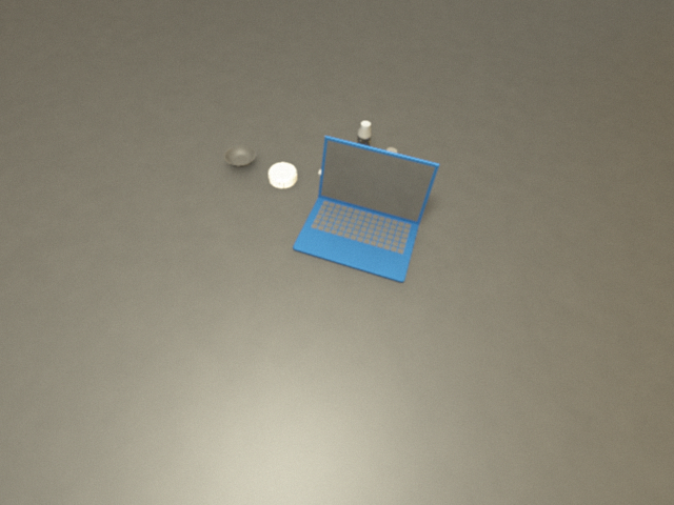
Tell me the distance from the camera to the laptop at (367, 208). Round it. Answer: approx. 106cm
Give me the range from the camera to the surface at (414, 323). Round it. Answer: approx. 87cm
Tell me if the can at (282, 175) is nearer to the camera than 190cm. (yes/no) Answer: yes
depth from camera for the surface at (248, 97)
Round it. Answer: approx. 139cm
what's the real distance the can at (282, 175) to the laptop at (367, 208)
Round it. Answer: approx. 28cm
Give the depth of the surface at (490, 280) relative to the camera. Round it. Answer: approx. 95cm
